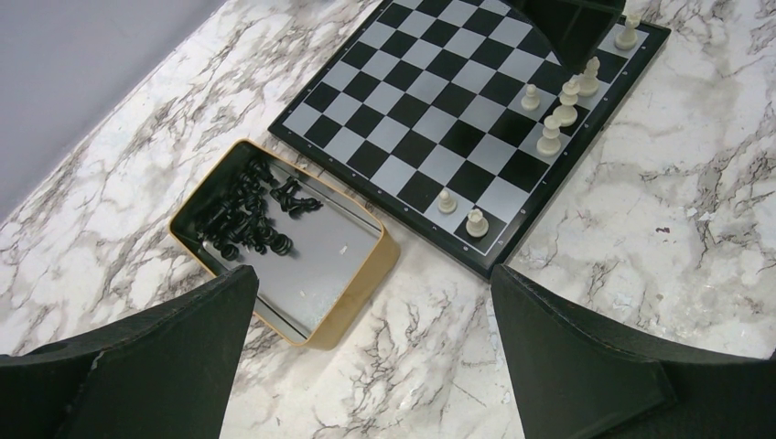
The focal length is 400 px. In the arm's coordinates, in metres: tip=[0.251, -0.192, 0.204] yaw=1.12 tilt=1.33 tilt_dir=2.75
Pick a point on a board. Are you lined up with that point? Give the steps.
Board: pixel (408, 118)
Spot straight below the gripper: (443, 347)
Offset right in the image ≈ -0.016 m
Offset up in the image ≈ 0.211 m
Image right, in the arm's axes = (cos(yaw), sin(yaw)) = (cos(1.12), sin(1.12)) = (0.436, 0.900)
Image up, in the arm's axes = (-sin(yaw), cos(yaw)) = (-0.900, 0.436)
Move = offset right × image right + offset up × image up = -0.016 × (0.436, 0.900) + 0.211 × (-0.900, 0.436) = (-0.197, 0.078) m
Target = tip + move = (0.251, -0.192) + (-0.197, 0.078) = (0.054, -0.114) m
Length of the move = √((-0.197)² + 0.078²) = 0.212 m
Lined up (within 0.02 m)? 0.212 ≥ 0.02, so no
